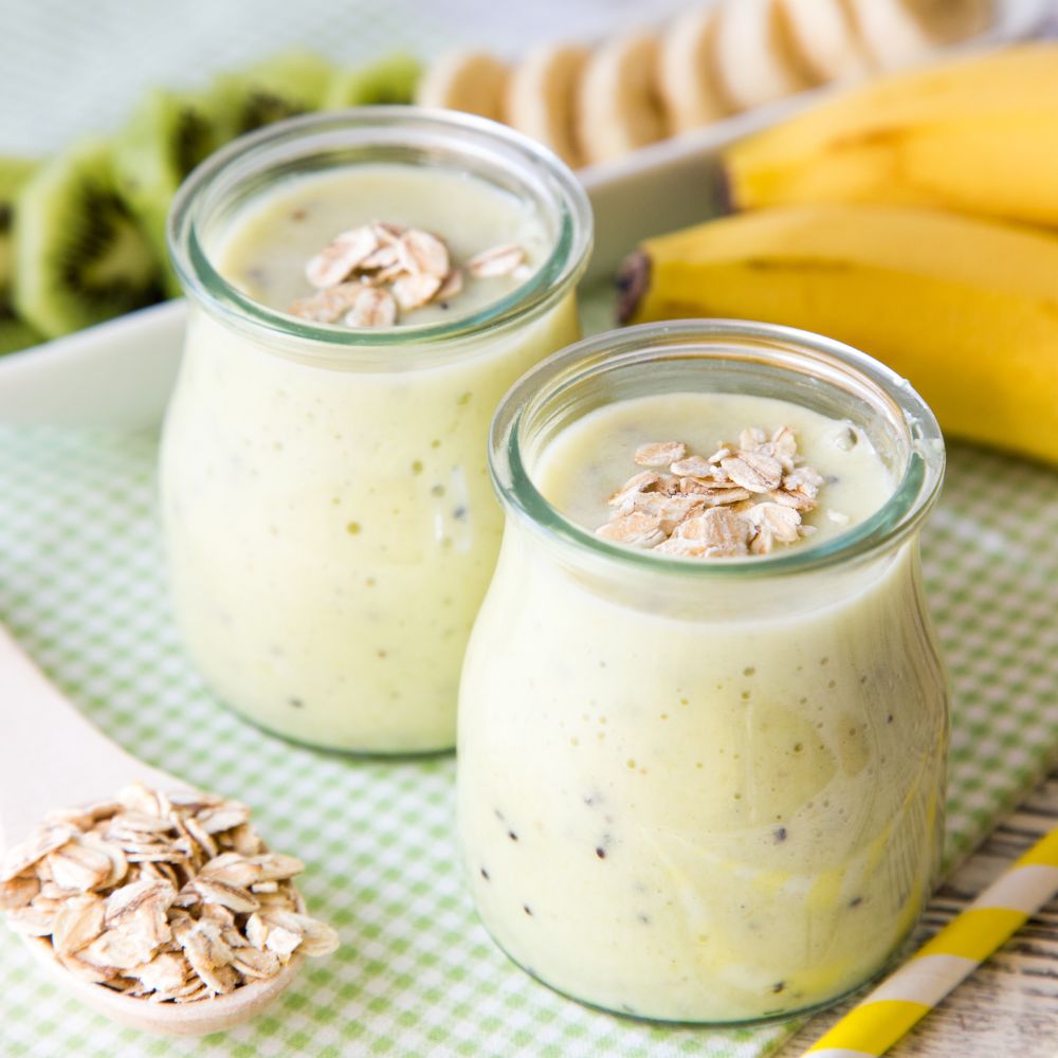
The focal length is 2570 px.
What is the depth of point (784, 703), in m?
0.327
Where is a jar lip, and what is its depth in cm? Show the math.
Location: (686, 339)
Opposite edges: (492, 424), (943, 459)
Span in the image = √((943 - 492)² + (459 - 424)²) = 452 px
Real span ≈ 5.9 cm
Depth = focal length · real span / span in the image = 2570 · 5.9 / 452 = 33.5 cm
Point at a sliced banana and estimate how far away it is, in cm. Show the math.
Location: (620, 98)
Opposite edges: (604, 161), (636, 33)
Span in the image = √((636 - 604)² + (161 - 33)²) = 132 px
Real span ≈ 2.6 cm
Depth = focal length · real span / span in the image = 2570 · 2.6 / 132 = 50.6 cm
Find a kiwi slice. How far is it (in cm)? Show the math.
Location: (162, 161)
Opposite edges: (166, 290), (172, 93)
Span in the image = √((172 - 166)² + (290 - 93)²) = 197 px
Real span ≈ 3.7 cm
Depth = focal length · real span / span in the image = 2570 · 3.7 / 197 = 48.3 cm
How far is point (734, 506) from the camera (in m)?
0.332
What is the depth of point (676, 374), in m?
0.354
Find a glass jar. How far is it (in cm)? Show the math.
Location: (707, 712)
Opposite edges: (686, 1019), (723, 321)
Span in the image = √((723 - 686)² + (1019 - 321)²) = 699 px
Real span ≈ 9.2 cm
Depth = focal length · real span / span in the image = 2570 · 9.2 / 699 = 33.8 cm
